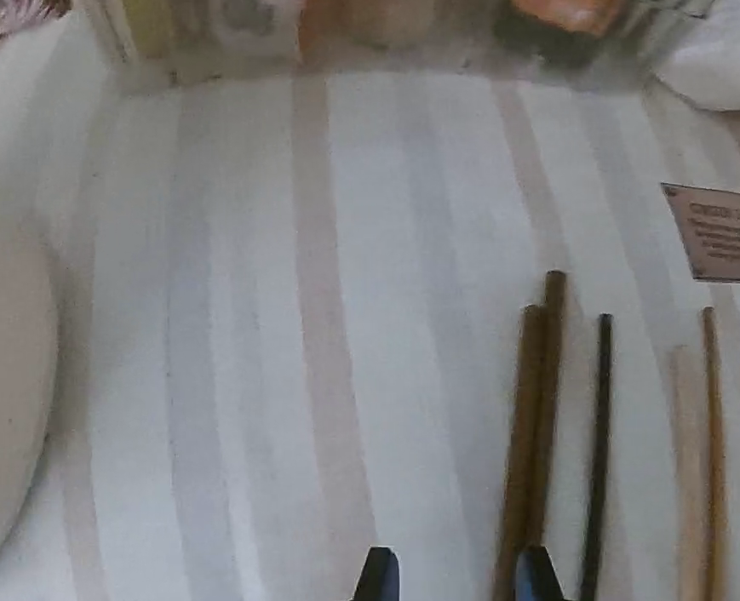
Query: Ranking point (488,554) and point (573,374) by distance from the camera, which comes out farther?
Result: point (573,374)
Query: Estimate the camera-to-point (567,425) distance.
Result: 189 millimetres
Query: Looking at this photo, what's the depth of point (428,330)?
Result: 196 millimetres
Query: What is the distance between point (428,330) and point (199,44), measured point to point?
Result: 170 millimetres
